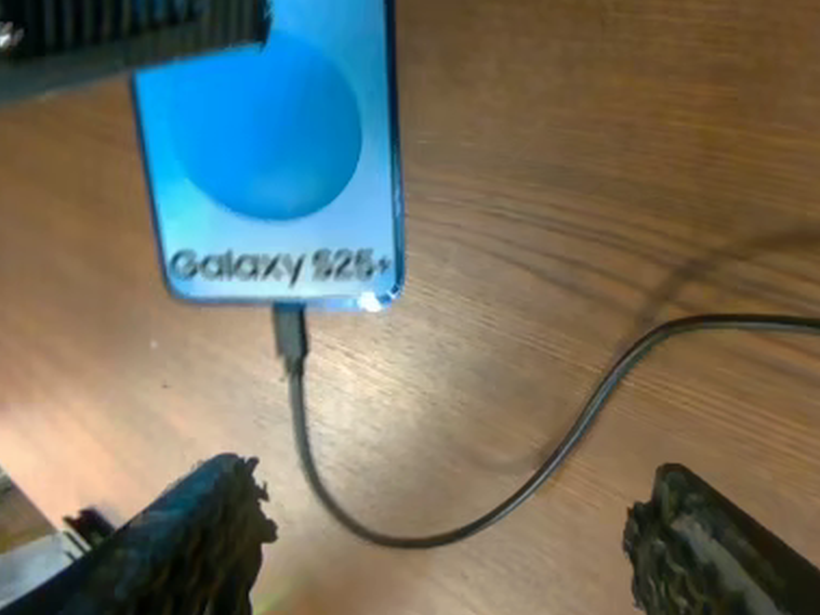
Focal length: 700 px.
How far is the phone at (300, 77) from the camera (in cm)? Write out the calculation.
Physical size ≈ 7.8 cm
Opposite edges: (132, 84), (392, 74)
Size in pixels = sqrt((392 - 132)^2 + (84 - 74)^2) = 260 px
Depth = focal length * physical size / size in pixels = 700 * 7.8 / 260 = 21.0 cm
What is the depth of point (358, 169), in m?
0.204
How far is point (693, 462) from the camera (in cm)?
24.7
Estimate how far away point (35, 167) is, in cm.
58.9
